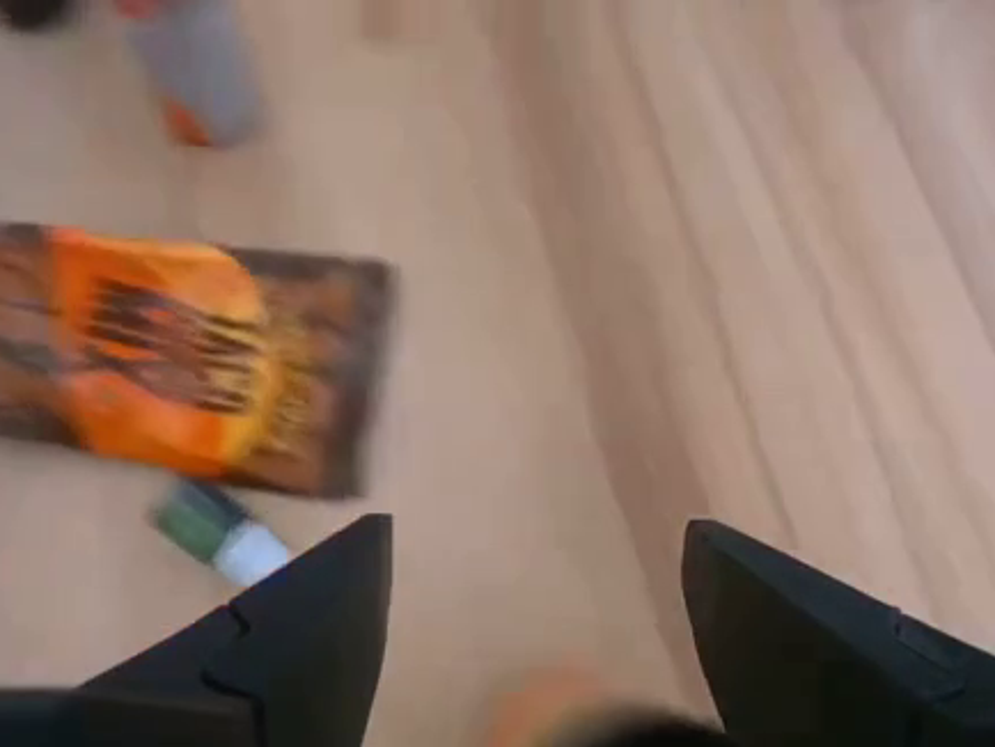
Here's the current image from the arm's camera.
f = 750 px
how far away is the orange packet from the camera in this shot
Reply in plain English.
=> 22.4 centimeters from the camera.
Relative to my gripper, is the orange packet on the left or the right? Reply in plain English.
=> That's left.
